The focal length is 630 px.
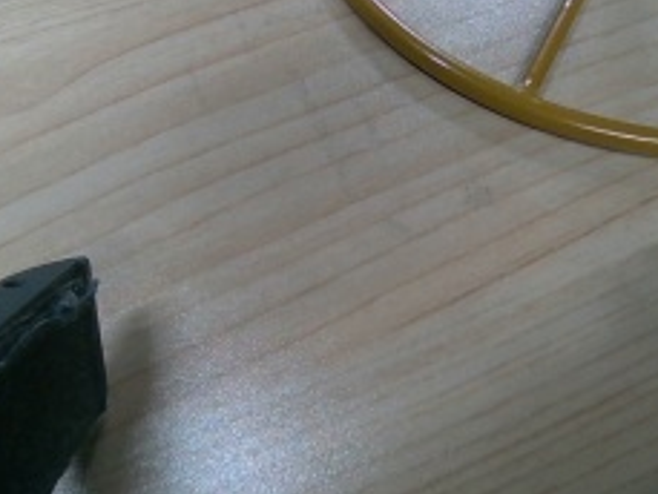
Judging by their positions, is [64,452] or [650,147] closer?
[64,452]

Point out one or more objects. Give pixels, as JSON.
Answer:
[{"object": "thin yellow wire ring", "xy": [587, 122]}]

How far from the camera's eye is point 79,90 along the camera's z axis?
0.488 feet

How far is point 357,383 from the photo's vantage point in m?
0.115

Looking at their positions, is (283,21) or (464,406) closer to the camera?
(464,406)

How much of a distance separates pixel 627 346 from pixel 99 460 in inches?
3.71

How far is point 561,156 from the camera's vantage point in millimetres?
136

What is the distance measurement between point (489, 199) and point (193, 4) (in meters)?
0.090

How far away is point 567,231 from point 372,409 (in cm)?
5.4

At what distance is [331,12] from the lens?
0.507 ft

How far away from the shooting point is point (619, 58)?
5.60 inches

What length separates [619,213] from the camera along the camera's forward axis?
126 mm

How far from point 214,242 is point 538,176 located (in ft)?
0.232

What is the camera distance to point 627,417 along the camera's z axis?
0.111 m

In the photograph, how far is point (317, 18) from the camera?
0.157m

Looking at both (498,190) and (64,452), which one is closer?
(64,452)

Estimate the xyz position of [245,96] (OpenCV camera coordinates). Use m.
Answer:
(-0.019, -0.034, 0.142)

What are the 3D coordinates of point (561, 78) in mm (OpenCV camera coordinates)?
(53, -38, 141)
